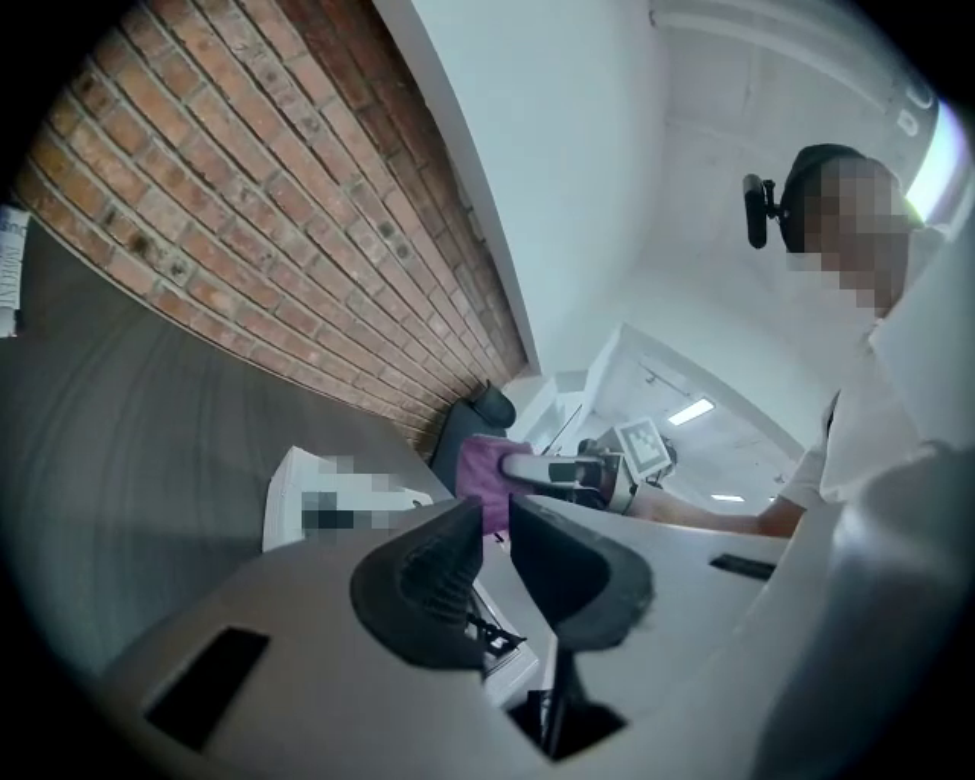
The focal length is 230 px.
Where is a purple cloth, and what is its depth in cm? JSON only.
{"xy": [479, 462], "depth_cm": 22.8}
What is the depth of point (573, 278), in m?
1.02
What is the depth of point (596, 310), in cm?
152.3
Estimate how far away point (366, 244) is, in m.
0.46
